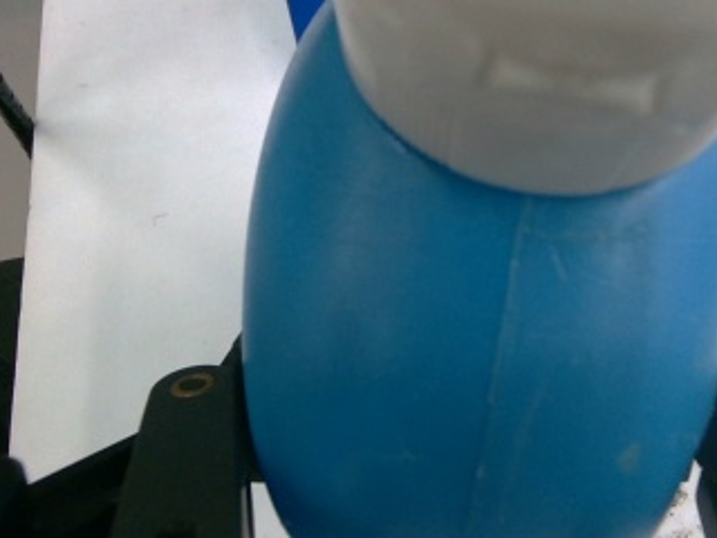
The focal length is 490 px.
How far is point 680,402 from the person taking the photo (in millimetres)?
61

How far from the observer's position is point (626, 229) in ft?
0.186

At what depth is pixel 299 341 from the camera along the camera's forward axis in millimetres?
66

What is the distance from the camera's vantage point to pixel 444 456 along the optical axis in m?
0.062

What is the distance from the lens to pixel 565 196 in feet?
0.187

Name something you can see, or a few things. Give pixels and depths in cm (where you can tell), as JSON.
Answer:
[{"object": "blue bottle", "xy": [491, 370], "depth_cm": 5.8}, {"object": "white cap", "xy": [583, 93]}]

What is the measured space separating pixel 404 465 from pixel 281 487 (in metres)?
0.020

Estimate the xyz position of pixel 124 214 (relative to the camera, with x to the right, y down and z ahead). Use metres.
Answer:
(-0.109, -0.026, 0.240)

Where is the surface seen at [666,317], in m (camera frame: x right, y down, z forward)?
(0.039, 0.006, 0.058)

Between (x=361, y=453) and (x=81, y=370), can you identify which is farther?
(x=81, y=370)

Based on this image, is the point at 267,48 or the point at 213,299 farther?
the point at 267,48

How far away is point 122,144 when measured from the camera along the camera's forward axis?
0.256 metres

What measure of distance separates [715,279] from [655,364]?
15 millimetres

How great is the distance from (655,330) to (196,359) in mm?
187

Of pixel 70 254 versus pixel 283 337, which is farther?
pixel 70 254

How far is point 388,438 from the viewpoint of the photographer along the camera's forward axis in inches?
2.48

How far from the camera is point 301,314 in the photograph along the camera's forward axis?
2.56 inches

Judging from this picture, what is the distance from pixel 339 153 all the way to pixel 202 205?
191 millimetres
